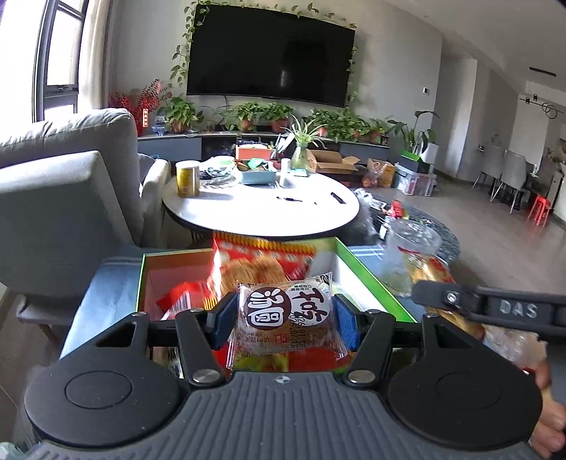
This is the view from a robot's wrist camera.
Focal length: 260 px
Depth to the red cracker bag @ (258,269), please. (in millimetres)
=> 219
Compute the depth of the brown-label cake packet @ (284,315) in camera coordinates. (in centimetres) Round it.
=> 12
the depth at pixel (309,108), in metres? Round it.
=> 2.38
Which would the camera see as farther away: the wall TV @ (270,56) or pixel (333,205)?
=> wall TV @ (270,56)
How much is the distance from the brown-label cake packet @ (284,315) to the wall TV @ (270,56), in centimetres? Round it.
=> 251
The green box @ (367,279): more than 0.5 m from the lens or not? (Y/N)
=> N
